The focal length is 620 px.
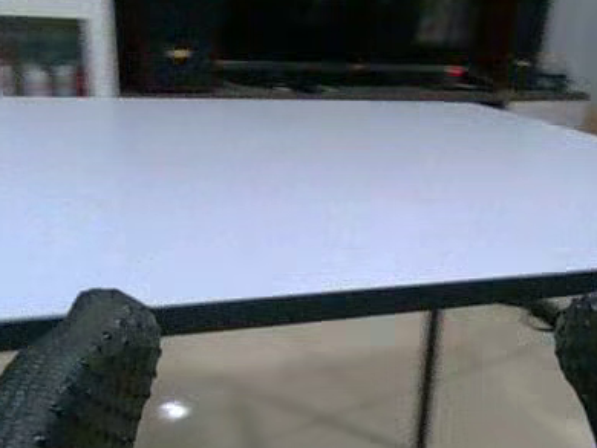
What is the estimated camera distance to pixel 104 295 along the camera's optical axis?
0.092 m

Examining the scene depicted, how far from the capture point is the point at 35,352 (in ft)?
0.244

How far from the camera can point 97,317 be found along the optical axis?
0.084 metres

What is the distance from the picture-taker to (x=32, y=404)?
6.5 cm

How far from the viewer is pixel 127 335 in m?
0.088

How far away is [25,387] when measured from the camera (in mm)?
67

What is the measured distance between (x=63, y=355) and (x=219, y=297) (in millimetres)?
197

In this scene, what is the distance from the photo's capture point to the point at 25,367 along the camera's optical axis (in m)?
0.071

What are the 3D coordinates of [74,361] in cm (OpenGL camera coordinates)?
(-2.7, -1.6, -7.3)

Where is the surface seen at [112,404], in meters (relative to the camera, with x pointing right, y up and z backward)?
(-0.024, -0.024, -0.080)

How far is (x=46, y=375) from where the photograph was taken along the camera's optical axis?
0.228 ft

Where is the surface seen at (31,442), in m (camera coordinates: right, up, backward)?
(-0.027, -0.022, -0.061)

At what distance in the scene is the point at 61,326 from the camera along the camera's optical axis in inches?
3.24

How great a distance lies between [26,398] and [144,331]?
1.14 inches
